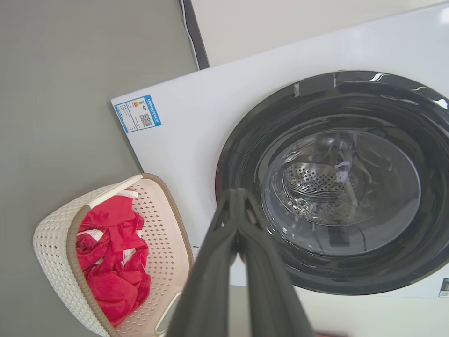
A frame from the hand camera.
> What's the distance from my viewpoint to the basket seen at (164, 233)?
The basket seen at (164, 233) lies at roughly 51.6 cm from the camera.
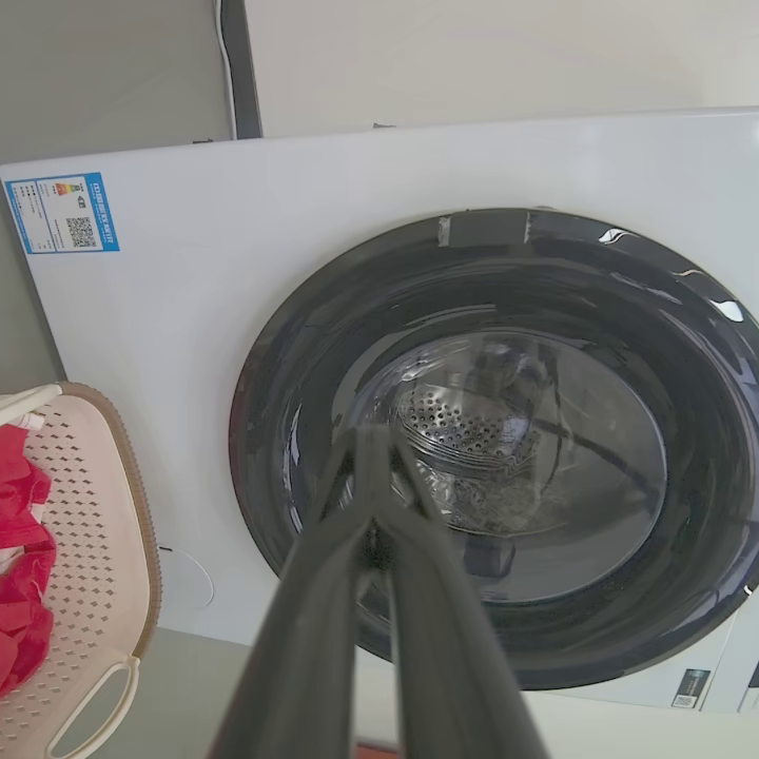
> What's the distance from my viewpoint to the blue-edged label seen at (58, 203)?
The blue-edged label seen at (58, 203) lies at roughly 44.1 cm from the camera.
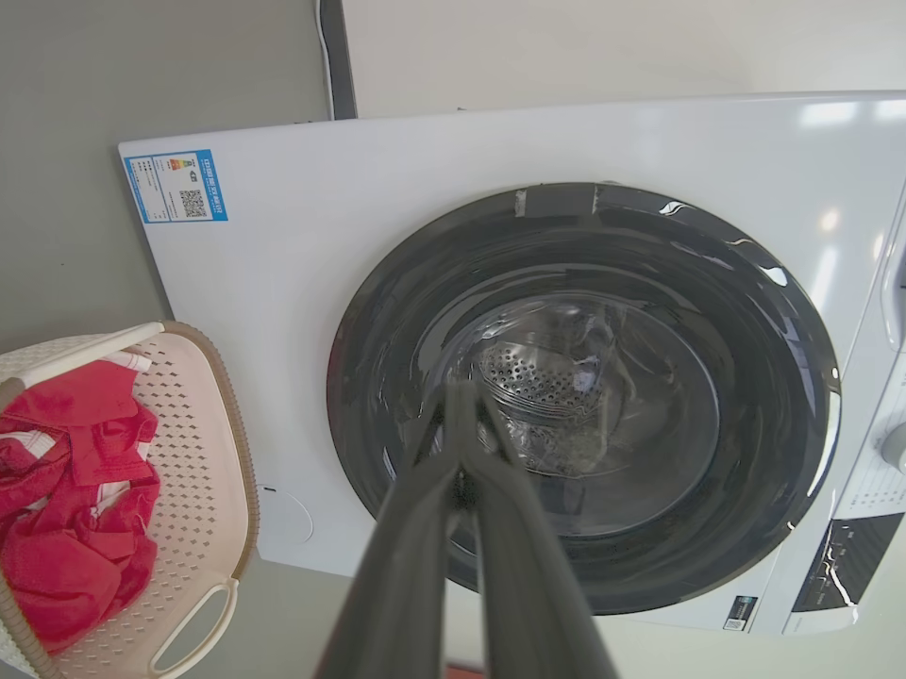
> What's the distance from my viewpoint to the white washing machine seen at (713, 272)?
The white washing machine seen at (713, 272) lies at roughly 38.5 cm from the camera.
